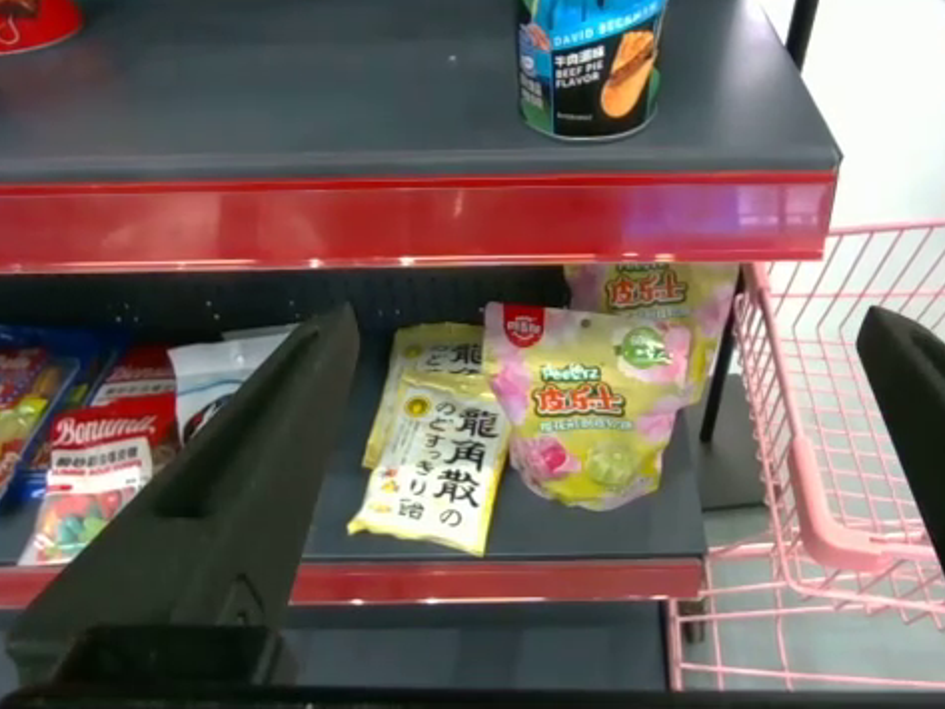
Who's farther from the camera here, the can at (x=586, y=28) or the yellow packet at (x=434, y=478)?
the yellow packet
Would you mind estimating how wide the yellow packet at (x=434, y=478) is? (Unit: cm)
approx. 12.0 cm
